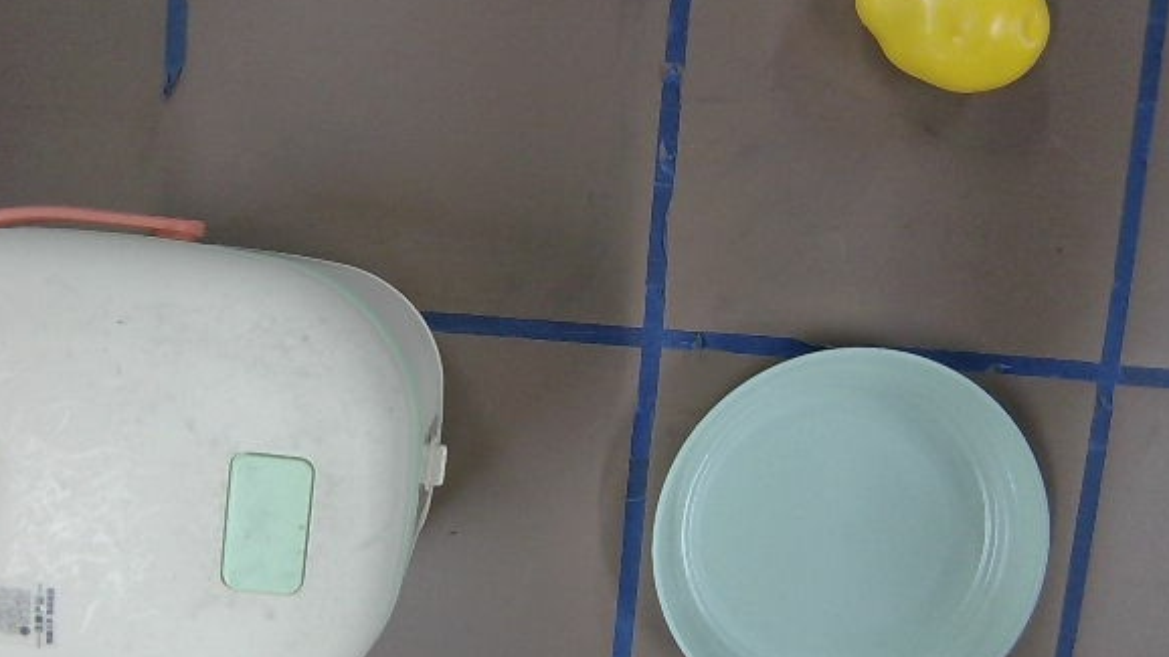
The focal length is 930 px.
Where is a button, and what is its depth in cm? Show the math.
Location: (270, 486)
Edge pixels: (261, 590), (274, 456)
Size in the image = sqrt((274 - 261)**2 + (590 - 456)**2) = 135 px
Actual size ~ 4.4 cm
Depth = focal length * actual size / size in the image = 930 * 4.4 / 135 = 30.3 cm
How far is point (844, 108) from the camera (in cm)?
46.8
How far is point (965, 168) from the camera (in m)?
0.473
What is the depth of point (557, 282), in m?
0.475
